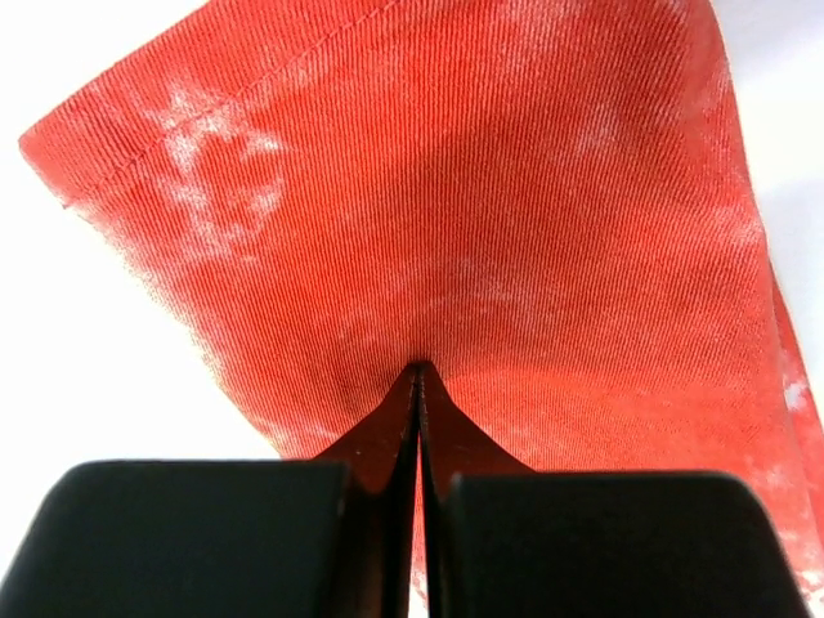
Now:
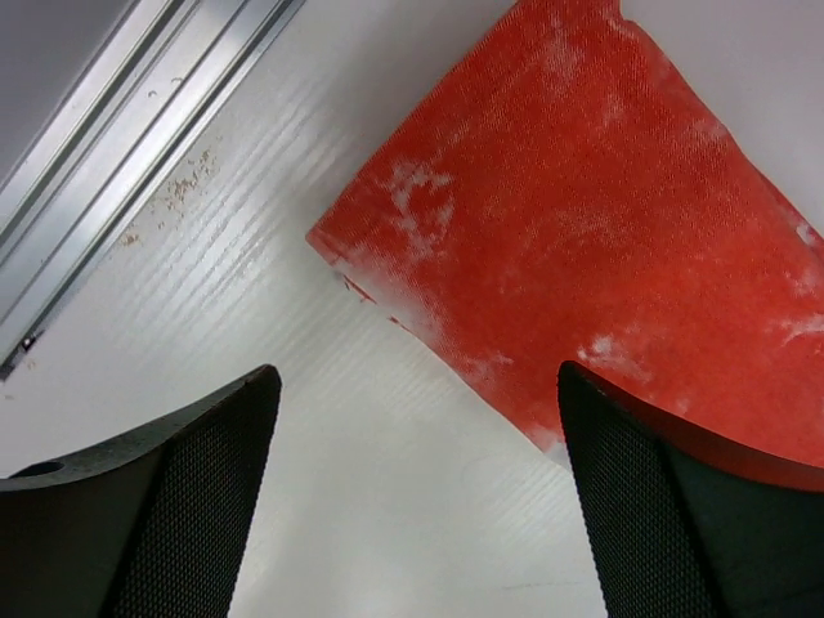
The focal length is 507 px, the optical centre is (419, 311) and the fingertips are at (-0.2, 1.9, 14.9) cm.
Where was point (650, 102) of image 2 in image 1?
[662, 144]
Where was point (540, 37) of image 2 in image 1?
out of view
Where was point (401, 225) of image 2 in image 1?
[176, 195]
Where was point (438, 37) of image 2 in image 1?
out of view
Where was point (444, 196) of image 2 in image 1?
[267, 171]
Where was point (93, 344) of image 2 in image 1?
out of view
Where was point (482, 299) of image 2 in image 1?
[305, 340]
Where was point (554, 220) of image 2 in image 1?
[450, 268]
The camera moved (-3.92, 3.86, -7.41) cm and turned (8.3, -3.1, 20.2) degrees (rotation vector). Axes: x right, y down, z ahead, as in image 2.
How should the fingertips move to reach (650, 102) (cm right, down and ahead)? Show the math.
Same point in image 1: (662, 144)
Lens distortion: small
Without the rotation = (662, 144) rotated by (-8.3, 3.1, -20.2) degrees = (624, 142)
Shift in y = 142 - 102 = 40 px
Pixels from centre = 142 - 311 = -169 px
Depth = (focal length · move down - pixels from centre · move ahead) / shift = (507 · 3.86 - (-169) · (-7.41)) / 40 = (1957.02 - 1252.29) / 40 = 704.73 / 40 = 17.6 cm
Right of the camera = (x - centre x) · depth / focal length = (650 - 419) · 17.6 / 507 = 8.0 cm
Down from the camera = (y - centre y) · depth / focal length = (102 - 311) · 17.6 / 507 = -7.3 cm
Offset = (right, down, depth) - fingertips = (8.0, -7.3, 17.6) - (-0.2, 1.9, 14.9) = (8.2, -9.2, 2.7) cm
Between the fingers? no
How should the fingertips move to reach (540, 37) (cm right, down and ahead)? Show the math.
Same point in image 1: out of view, so can't triangulate
Estimated depth ≈ 15.8 cm
Right of the camera = (x - centre x) · depth / focal length = (540 - 419) · 15.8 / 507 = 3.8 cm
Down from the camera = (y - centre y) · depth / focal length = (37 - 311) · 15.8 / 507 = -8.5 cm
Offset = (right, down, depth) - fingertips = (3.8, -8.5, 15.8) - (-0.2, 1.9, 14.9) = (4.0, -10.4, 0.9) cm
Between the fingers? no
